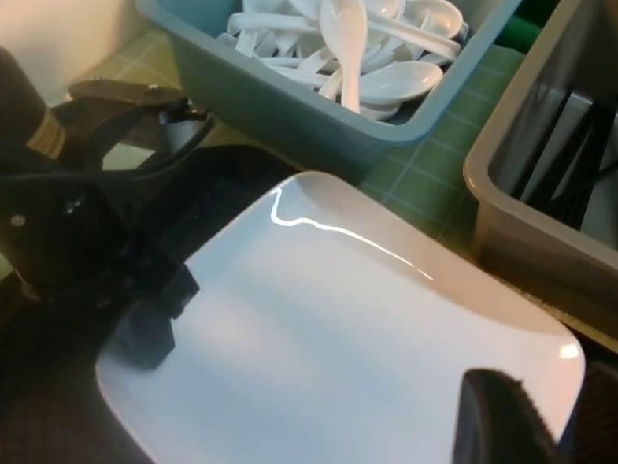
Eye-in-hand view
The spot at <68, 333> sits 41.8cm from the camera.
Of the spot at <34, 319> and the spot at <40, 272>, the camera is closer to the spot at <40, 272>.
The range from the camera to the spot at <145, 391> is 39.9cm.
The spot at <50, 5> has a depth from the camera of 46.7cm.
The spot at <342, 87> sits 48.8cm from the camera.
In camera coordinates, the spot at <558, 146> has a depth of 56.3cm.
